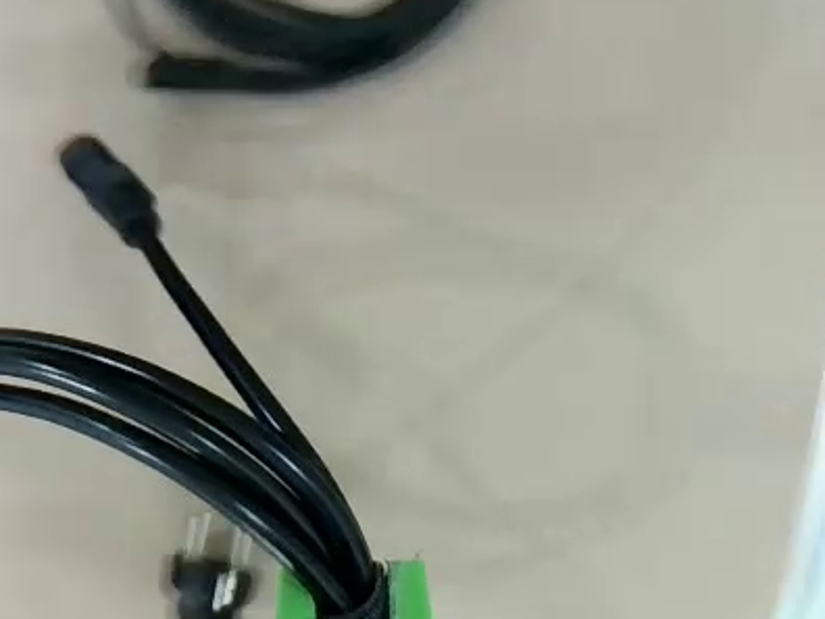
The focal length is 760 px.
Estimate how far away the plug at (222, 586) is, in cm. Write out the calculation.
Real span ≈ 3.2 cm
Edge pixels: (173, 586), (253, 586)
Apparent span = 253 − 173 = 80 px
Distance from the camera = focal length × real span / apparent span = 760 × 3.2 / 80 = 30.4 cm
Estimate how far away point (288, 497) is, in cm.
13.7
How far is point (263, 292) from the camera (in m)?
0.270
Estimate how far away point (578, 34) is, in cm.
23.1
